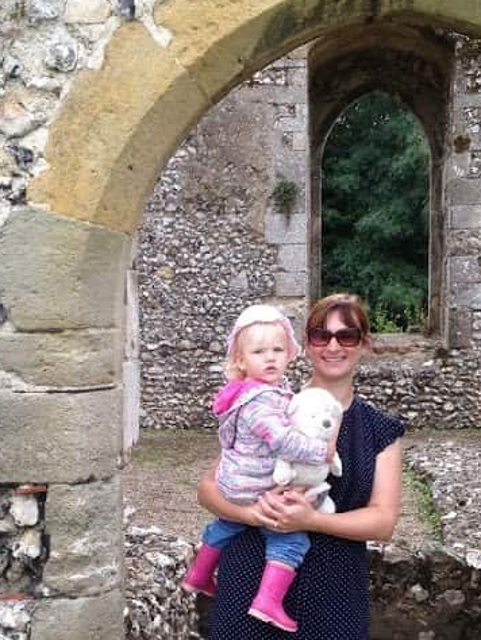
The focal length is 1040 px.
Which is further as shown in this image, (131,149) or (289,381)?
(289,381)

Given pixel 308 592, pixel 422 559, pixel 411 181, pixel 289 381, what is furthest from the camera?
pixel 411 181

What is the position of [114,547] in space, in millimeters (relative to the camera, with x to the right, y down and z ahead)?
(-369, 666, 2985)

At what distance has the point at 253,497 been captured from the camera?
2.82 m

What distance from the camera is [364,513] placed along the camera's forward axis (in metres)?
2.81

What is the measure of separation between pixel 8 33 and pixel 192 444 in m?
8.07

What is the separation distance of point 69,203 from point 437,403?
356 inches

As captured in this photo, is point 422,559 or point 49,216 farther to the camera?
point 422,559

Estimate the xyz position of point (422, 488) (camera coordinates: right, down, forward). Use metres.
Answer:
(1.43, 1.33, 8.17)

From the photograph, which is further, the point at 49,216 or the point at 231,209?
the point at 231,209

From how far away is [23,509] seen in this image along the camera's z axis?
2.87m

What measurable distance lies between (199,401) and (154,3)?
886cm

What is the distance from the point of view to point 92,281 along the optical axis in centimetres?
292

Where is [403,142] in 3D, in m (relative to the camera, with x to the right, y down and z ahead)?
(2.83, -3.09, 18.49)

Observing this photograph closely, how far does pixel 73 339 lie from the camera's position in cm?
289

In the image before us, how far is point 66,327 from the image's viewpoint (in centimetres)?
288

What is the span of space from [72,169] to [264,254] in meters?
8.58

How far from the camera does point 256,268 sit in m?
11.4

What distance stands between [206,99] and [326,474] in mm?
1115

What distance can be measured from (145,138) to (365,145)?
1661 centimetres

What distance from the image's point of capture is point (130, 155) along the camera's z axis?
2908 mm

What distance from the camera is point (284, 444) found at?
2.72m

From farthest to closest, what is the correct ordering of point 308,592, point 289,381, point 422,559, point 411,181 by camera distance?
point 411,181
point 289,381
point 422,559
point 308,592
